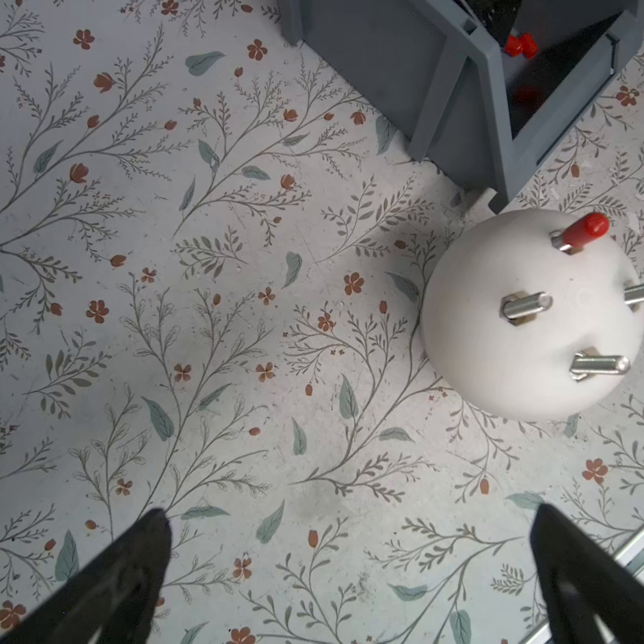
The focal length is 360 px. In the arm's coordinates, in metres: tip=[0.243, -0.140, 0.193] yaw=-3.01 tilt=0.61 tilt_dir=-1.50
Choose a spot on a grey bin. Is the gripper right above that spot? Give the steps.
Grey bin: pixel (418, 57)
Where the gripper would land: (335, 428)
Error right in the image ≈ 0.049 m
Error up in the image ≈ 0.219 m
Image right, in the arm's axes = (cos(yaw), sin(yaw)) = (cos(-3.01), sin(-3.01)) = (-0.991, -0.131)
Image up, in the arm's axes = (-sin(yaw), cos(yaw)) = (0.131, -0.991)
Move = error right * image right + error up * image up = 0.049 * (-0.991, -0.131) + 0.219 * (0.131, -0.991) = (-0.020, -0.223) m
Target = tip + move = (0.243, -0.140) + (-0.020, -0.223) = (0.223, -0.363) m
Distance to move = sqrt((-0.020)^2 + (-0.223)^2) = 0.224 m
Lined up (within 0.02 m)? 0.224 >= 0.02, so no
